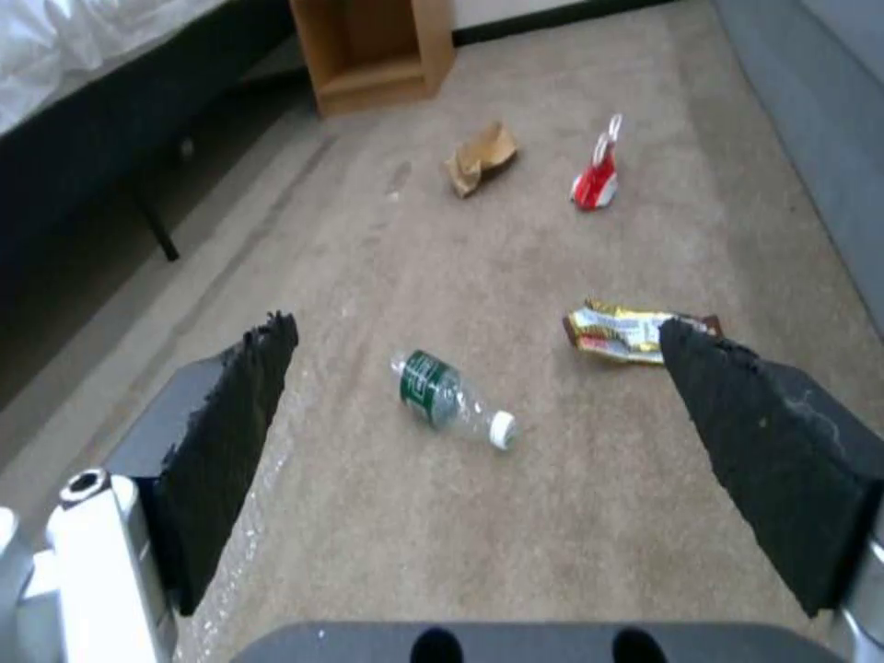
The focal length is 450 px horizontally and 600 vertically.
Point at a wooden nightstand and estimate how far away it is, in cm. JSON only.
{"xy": [373, 52], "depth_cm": 166.9}
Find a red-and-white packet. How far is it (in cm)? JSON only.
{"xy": [594, 190], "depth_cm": 81.6}
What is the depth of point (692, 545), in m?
0.423
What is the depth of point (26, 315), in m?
1.071
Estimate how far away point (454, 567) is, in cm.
46.3
